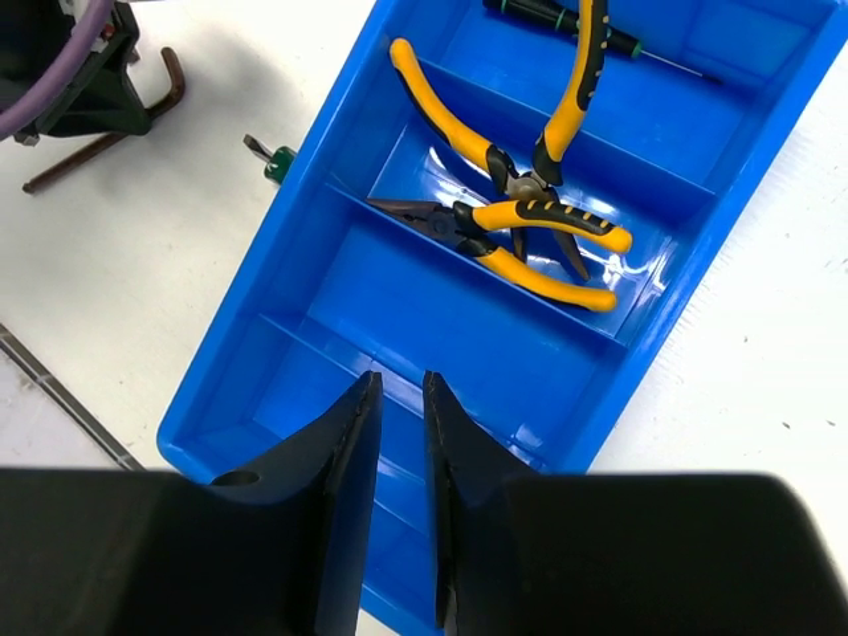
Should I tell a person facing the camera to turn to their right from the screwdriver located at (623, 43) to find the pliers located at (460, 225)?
Yes
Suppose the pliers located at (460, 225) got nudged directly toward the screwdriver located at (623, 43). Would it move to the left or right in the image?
Right
